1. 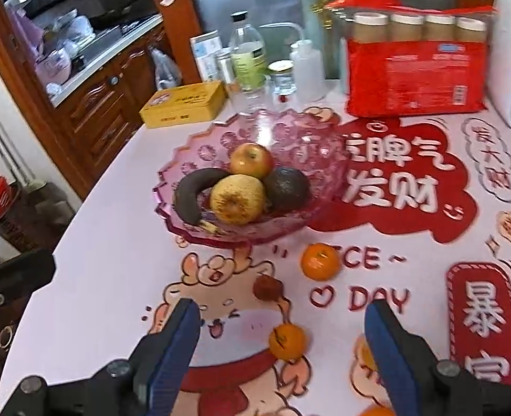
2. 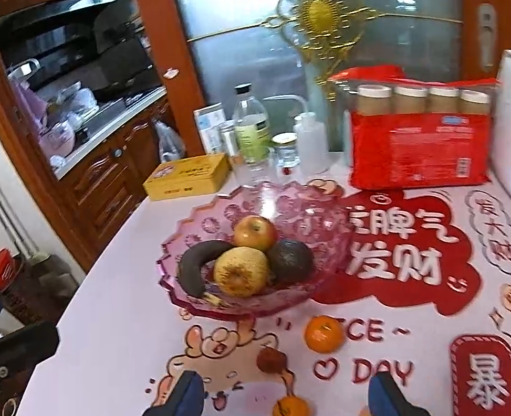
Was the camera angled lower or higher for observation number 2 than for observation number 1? Higher
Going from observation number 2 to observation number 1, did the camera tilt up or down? Down
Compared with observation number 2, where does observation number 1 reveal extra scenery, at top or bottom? Bottom
